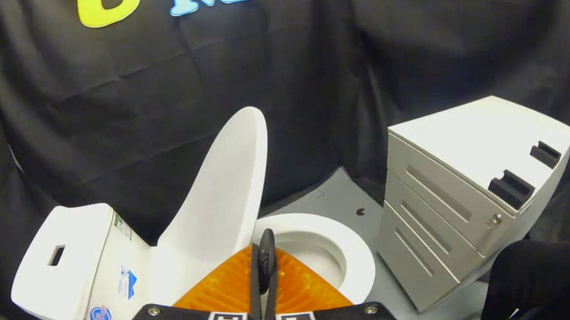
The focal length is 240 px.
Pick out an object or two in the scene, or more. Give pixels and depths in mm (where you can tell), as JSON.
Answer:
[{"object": "toilet lid", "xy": [223, 196]}, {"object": "white drawer cabinet", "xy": [466, 196], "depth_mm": 327}, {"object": "tank", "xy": [70, 259]}, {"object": "toilet bowl", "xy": [354, 252], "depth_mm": 383}, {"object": "floor", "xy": [339, 192], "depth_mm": 1207}]

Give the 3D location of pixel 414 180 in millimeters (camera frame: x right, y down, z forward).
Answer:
(288, 54, 488)

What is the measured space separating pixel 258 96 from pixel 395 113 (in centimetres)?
67.5

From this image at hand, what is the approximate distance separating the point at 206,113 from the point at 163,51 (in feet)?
1.109

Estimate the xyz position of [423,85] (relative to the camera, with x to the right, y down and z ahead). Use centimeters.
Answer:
(60.3, -35.4, 88.5)

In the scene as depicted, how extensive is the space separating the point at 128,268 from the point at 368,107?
1238mm

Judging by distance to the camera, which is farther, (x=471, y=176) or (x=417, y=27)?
(x=417, y=27)

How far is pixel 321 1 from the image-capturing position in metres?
0.942

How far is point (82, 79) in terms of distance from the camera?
2.168 ft

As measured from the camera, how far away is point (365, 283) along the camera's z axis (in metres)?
0.326

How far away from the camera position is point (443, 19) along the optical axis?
642 mm

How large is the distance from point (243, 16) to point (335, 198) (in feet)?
3.415

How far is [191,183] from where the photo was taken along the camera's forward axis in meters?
1.006

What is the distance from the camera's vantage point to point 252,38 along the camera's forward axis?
87.9 centimetres

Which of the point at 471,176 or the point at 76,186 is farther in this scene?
the point at 76,186

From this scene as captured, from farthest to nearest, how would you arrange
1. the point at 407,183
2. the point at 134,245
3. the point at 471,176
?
the point at 407,183 → the point at 134,245 → the point at 471,176

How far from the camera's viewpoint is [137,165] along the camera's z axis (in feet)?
2.882

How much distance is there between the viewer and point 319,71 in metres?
1.073
